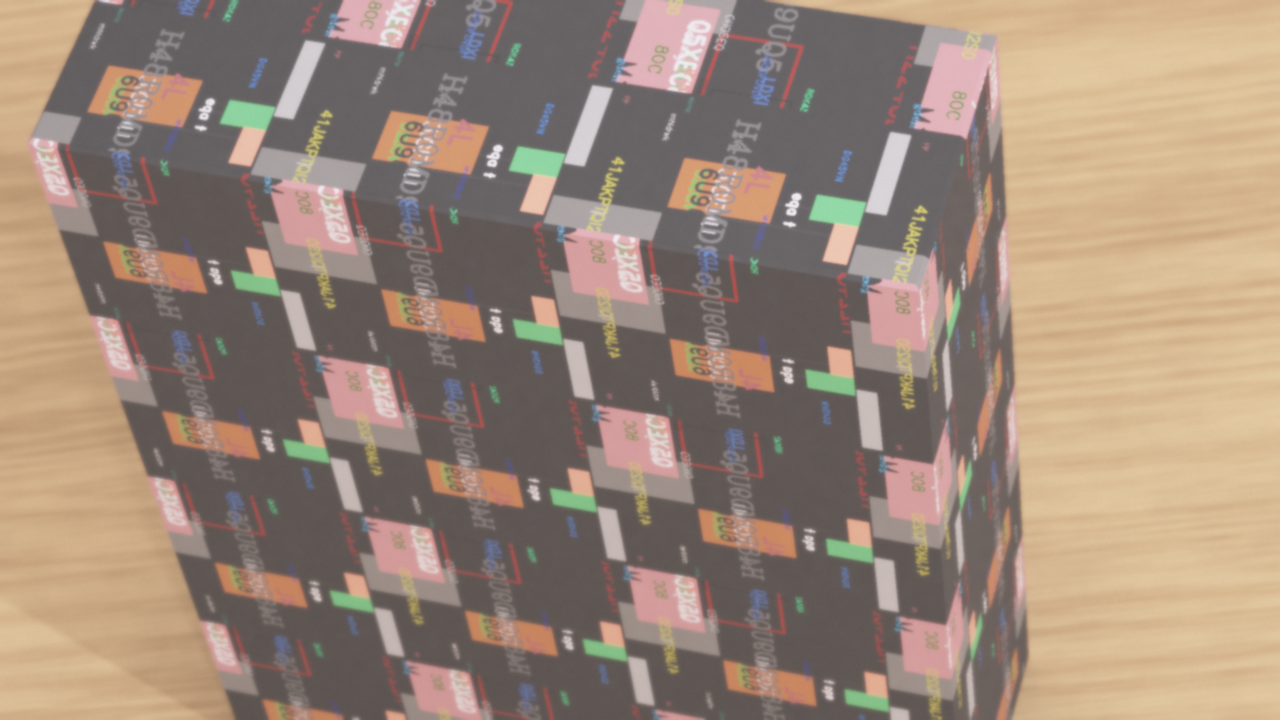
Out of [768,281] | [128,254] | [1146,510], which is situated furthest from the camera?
[1146,510]

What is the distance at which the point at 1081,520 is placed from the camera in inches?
34.09

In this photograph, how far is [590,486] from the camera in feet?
2.403

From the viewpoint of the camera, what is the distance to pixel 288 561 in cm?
78.7

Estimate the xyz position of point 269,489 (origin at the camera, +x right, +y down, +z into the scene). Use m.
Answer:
(-0.070, 0.025, 0.766)

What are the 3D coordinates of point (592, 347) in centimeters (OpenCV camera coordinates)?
(-0.8, -0.2, 69.5)

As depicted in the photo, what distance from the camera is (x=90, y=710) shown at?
0.864 meters

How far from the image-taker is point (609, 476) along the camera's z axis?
72.8 cm

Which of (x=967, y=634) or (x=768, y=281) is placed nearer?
(x=768, y=281)

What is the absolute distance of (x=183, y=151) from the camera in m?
0.688

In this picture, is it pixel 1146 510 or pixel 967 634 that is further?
pixel 1146 510

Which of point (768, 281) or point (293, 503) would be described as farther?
point (293, 503)

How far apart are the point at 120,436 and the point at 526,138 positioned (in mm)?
251

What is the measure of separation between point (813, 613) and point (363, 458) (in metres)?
0.088

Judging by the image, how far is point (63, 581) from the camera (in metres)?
0.884

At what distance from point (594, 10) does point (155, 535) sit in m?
0.238

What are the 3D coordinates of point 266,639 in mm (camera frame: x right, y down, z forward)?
(-75, 56, 816)

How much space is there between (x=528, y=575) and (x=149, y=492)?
0.518 feet

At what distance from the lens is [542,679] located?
797 mm

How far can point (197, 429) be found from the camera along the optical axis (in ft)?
2.479

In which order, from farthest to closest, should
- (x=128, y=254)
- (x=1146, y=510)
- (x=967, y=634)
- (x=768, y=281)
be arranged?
(x=1146, y=510)
(x=967, y=634)
(x=128, y=254)
(x=768, y=281)

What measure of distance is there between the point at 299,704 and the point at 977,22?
0.793ft

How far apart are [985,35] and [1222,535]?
209mm
